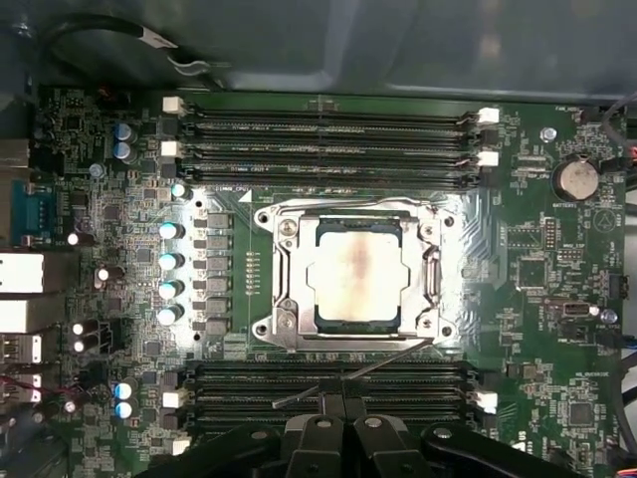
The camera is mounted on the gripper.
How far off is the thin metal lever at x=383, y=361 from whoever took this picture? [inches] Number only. 7.9
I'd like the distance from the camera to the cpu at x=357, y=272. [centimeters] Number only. 19.4
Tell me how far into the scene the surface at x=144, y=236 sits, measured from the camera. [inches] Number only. 7.7
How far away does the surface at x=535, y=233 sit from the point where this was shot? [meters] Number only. 0.206
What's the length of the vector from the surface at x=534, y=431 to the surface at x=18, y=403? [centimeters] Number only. 25.8
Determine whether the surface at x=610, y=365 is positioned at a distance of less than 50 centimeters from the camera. yes
